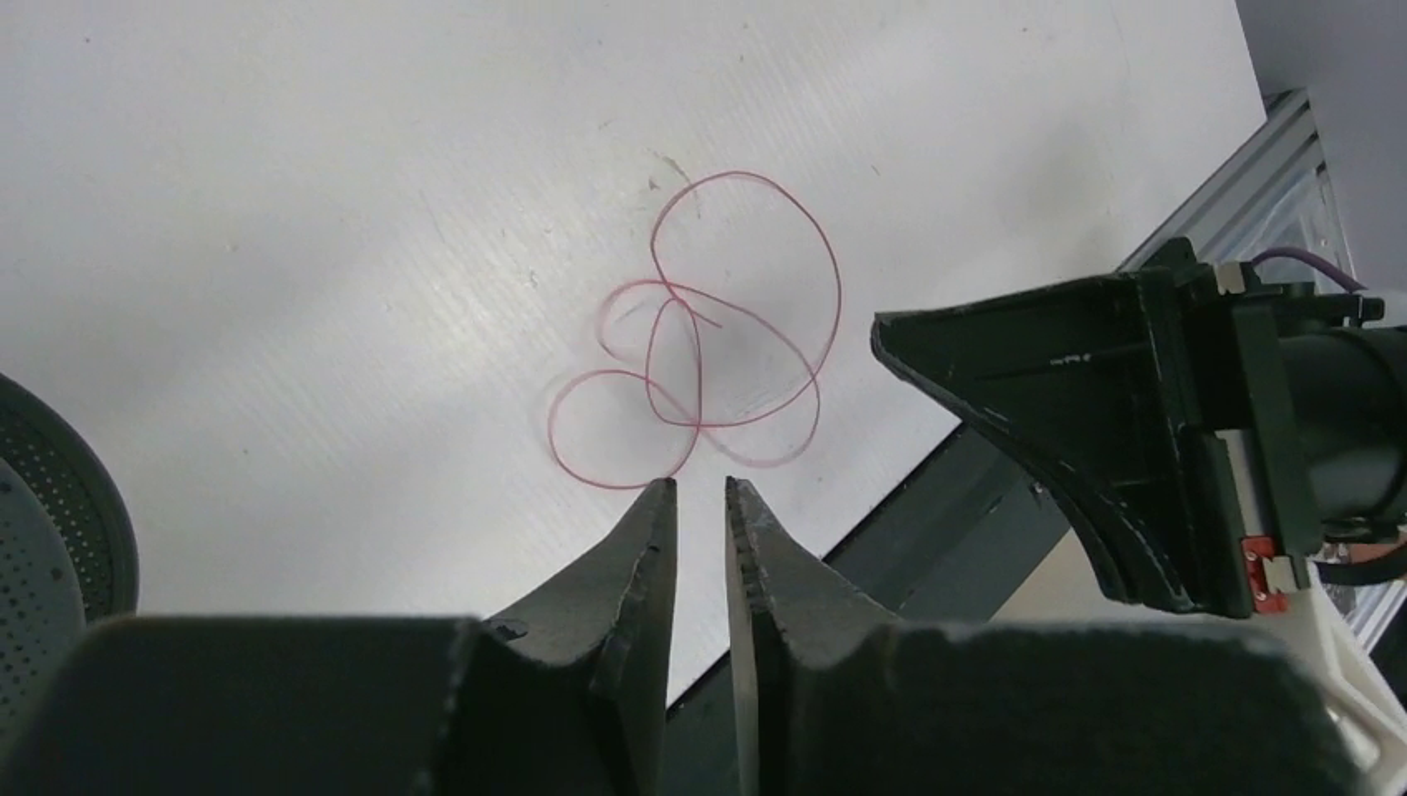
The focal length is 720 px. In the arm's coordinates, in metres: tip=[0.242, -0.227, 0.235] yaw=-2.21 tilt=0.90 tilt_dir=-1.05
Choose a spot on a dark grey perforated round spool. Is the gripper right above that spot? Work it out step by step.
Dark grey perforated round spool: at (42, 601)
Where the gripper would land: (498, 418)
Gap right in the picture ≈ -0.151 m
Gap up in the picture ≈ -0.046 m
Picture right, in the arm's axes = (cos(yaw), sin(yaw)) = (cos(-2.21), sin(-2.21)) = (-0.597, -0.803)
Picture up, in the arm's axes = (-sin(yaw), cos(yaw)) = (0.803, -0.597)
Move = gap right × picture right + gap up × picture up = -0.151 × (-0.597, -0.803) + (-0.046) × (0.803, -0.597) = (0.053, 0.149) m
Target = tip + move = (0.242, -0.227) + (0.053, 0.149) = (0.295, -0.078) m
Length of the move = √(0.053² + 0.149²) = 0.158 m
Lined up (within 0.02 m)? 0.158 ≥ 0.02, so no
